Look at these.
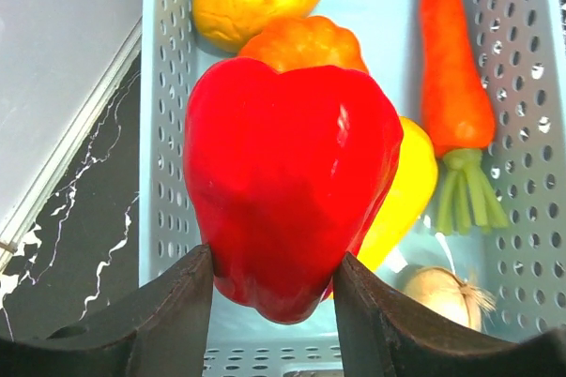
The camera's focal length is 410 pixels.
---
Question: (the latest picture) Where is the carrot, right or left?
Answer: Right

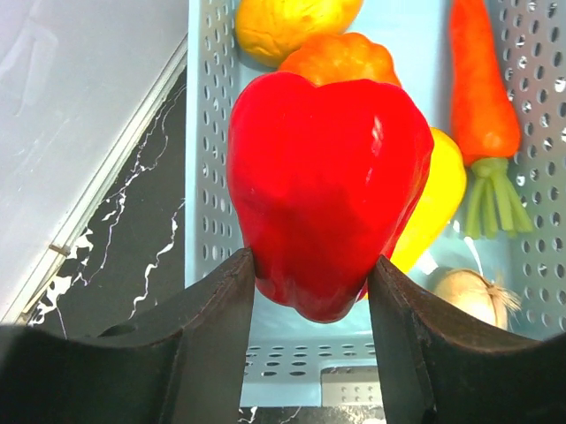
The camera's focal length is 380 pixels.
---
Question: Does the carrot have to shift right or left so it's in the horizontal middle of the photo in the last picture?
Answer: Left

